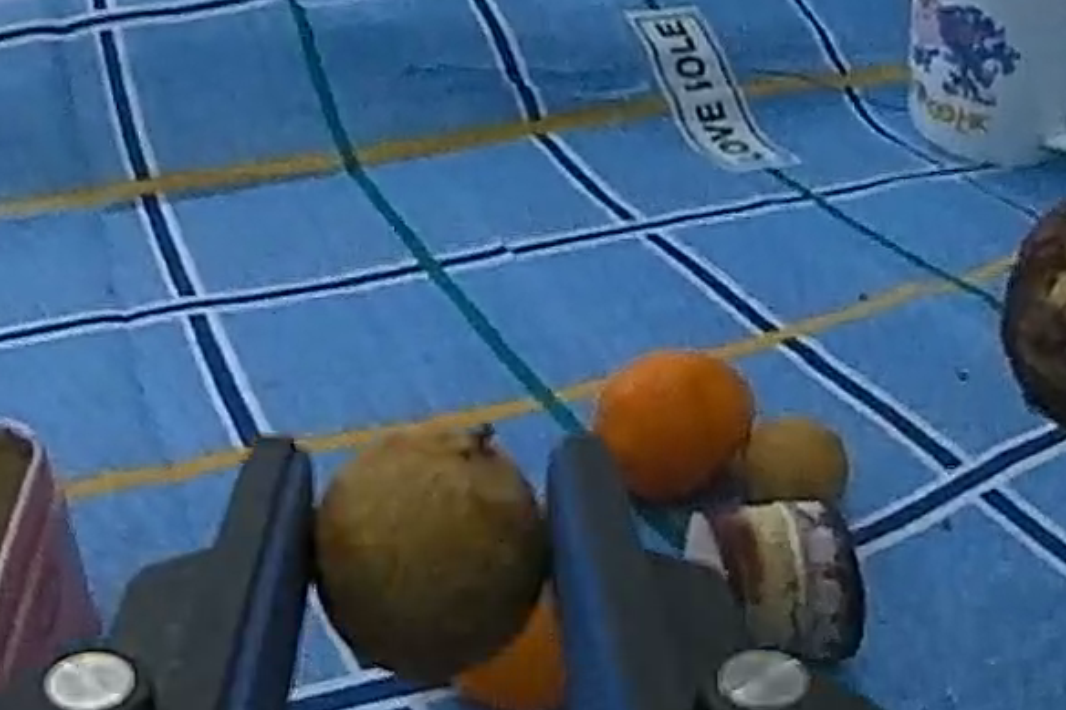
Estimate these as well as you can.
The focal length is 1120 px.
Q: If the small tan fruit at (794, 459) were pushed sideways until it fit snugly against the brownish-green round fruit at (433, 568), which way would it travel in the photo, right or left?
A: left
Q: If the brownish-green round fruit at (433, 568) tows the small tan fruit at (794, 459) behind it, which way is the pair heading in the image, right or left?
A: left
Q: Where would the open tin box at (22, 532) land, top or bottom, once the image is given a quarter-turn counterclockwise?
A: bottom
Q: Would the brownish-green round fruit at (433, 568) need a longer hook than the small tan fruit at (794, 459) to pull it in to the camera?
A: no
